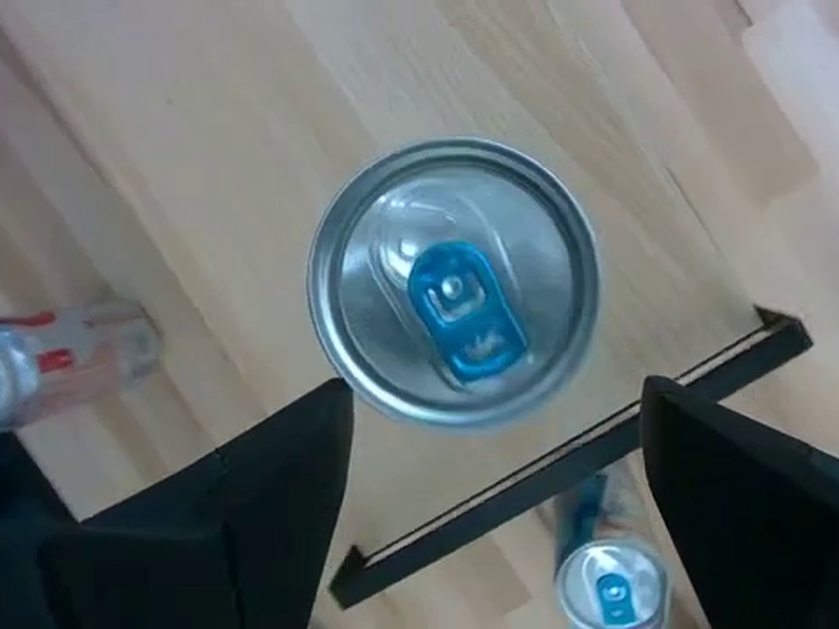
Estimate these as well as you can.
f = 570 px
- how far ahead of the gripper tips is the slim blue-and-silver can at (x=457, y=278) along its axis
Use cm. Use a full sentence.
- The slim blue-and-silver can at (x=457, y=278) lies ahead of the gripper tips, along the gripper axis, by 12.2 cm.
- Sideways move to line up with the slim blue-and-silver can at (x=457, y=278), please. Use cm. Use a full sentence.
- The left/right gap between the gripper fingers and the slim blue-and-silver can at (x=457, y=278) measures 1.0 cm to the left.
